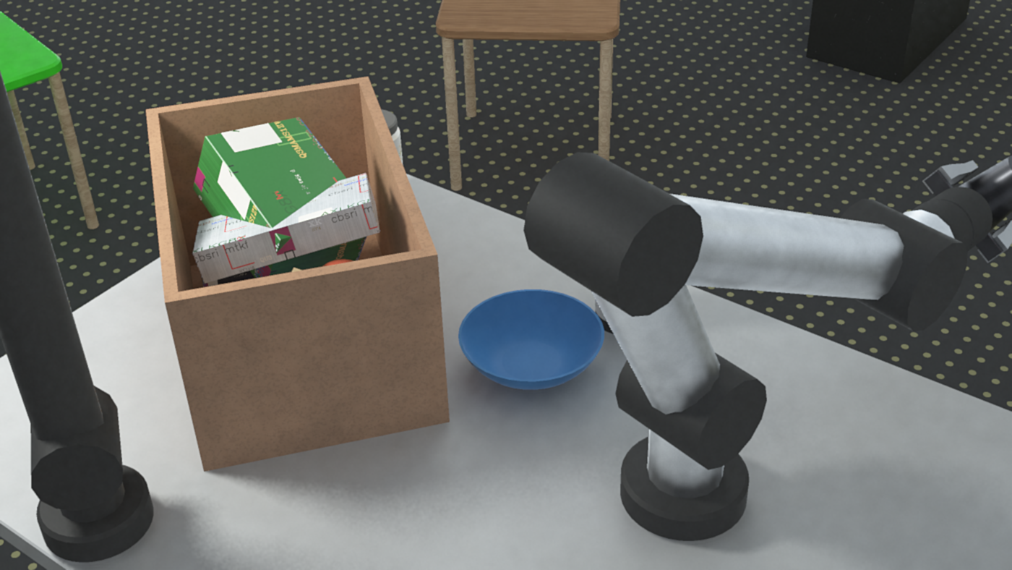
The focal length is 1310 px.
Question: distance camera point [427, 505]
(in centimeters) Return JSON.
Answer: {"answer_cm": 131}

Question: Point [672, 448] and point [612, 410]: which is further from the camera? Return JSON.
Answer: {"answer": "point [612, 410]"}

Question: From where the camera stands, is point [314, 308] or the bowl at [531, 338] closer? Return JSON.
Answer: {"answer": "point [314, 308]"}

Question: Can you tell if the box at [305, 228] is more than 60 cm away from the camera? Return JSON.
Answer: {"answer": true}

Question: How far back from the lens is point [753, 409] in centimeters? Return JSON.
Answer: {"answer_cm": 121}

